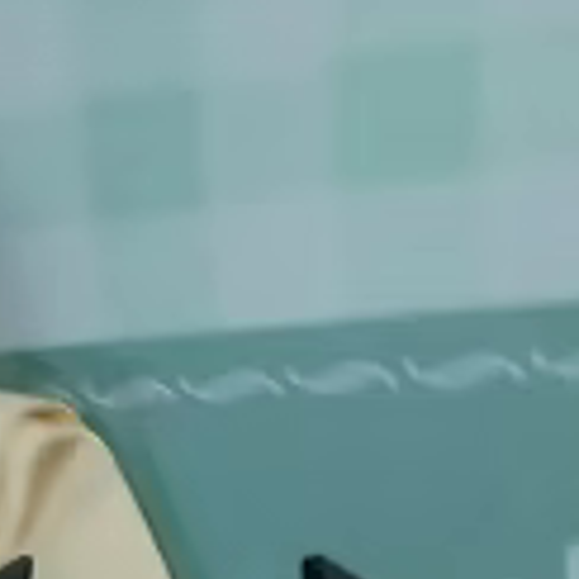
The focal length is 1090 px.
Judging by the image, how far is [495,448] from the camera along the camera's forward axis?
33.0cm

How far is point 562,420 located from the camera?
32.3 centimetres

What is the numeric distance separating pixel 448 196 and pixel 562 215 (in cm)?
3.1

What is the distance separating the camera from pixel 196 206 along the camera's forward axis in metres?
0.346

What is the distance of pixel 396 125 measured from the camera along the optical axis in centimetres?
32.4

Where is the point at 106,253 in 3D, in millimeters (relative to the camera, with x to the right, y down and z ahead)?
(-60, -12, 358)

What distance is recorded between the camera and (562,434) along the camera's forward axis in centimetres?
32.4

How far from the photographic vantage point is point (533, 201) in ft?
1.035

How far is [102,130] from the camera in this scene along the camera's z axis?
35.1cm

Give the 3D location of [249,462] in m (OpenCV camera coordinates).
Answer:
(-0.013, 0.057, 0.356)

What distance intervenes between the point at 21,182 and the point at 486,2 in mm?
157

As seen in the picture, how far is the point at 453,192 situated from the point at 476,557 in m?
0.112

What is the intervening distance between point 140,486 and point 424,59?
16.7cm

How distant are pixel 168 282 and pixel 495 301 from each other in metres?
0.103

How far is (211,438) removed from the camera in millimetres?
358

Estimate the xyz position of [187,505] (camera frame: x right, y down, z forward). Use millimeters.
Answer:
(-34, 74, 366)

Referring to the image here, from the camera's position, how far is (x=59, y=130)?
0.356 meters

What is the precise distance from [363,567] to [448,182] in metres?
0.125
